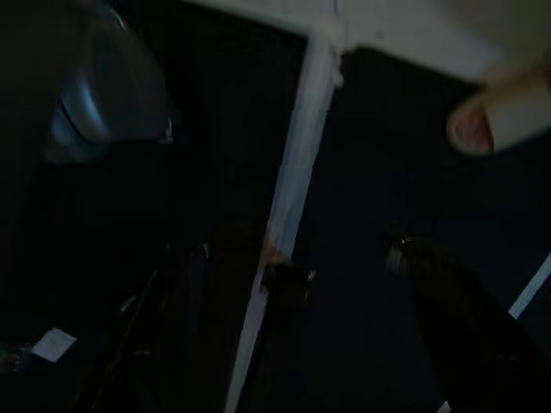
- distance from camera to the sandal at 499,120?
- 533 mm
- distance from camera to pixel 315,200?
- 596 mm
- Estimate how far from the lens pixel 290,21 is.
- 511 mm
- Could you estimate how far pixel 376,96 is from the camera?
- 548 mm
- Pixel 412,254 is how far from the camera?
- 102 mm
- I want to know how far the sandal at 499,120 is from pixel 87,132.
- 567 mm
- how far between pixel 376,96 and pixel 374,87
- 15 mm
